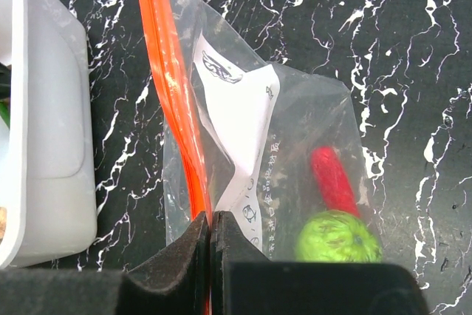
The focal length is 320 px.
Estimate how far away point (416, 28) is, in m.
0.35
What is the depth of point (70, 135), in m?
0.41
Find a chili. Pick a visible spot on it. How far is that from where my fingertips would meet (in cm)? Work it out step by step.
Where the fingertips would meet: pixel (212, 217), depth ≈ 14.9 cm
Chili: pixel (332, 180), depth ≈ 34.6 cm
Ahead = object depth - fingertip depth = 34.6 - 14.9 = 19.7 cm
Right of the fingertips ≈ 11.9 cm
Down from the fingertips ≈ -1.8 cm
Total distance = √(ahead² + right² + down²) = √(19.7² + 11.9² + (-1.8)²) = 23.1 cm
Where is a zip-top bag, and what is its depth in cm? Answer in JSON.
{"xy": [286, 133], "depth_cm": 36.9}
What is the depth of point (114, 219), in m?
0.43
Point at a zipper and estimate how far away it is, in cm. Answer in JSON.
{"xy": [176, 97], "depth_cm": 12.8}
